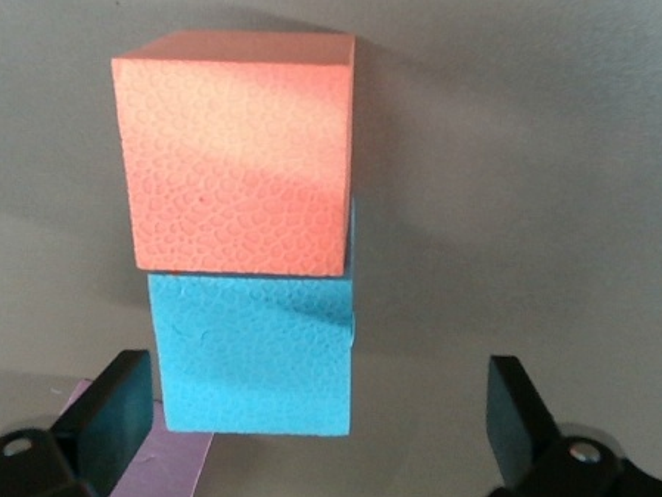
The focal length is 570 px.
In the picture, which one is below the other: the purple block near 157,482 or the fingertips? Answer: The purple block near 157,482
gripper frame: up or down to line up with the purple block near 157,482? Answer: Down
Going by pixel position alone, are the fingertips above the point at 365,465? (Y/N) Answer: Y
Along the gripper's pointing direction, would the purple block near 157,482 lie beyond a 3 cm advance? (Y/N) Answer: Y
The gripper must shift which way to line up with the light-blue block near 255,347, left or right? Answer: Left
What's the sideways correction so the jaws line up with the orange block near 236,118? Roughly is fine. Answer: Left 0.02 m
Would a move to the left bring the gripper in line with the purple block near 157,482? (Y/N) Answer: Y
